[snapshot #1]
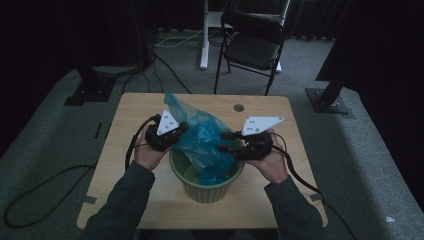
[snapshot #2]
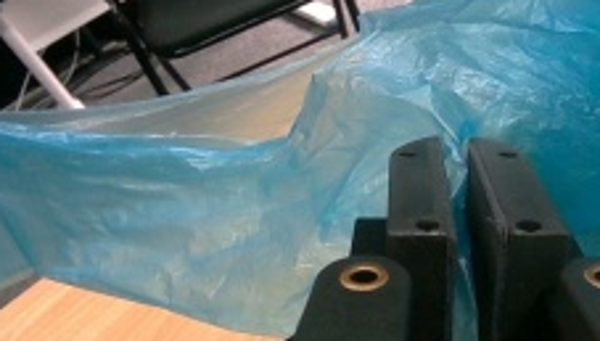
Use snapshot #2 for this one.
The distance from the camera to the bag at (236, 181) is 6.2 inches.
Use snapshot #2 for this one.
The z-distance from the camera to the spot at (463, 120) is 4.9 inches.
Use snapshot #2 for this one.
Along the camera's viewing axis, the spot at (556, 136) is 4.6 inches out.
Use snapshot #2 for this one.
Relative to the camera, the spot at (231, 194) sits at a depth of 6.2 inches.
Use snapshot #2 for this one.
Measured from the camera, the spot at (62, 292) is 17.9 inches away.
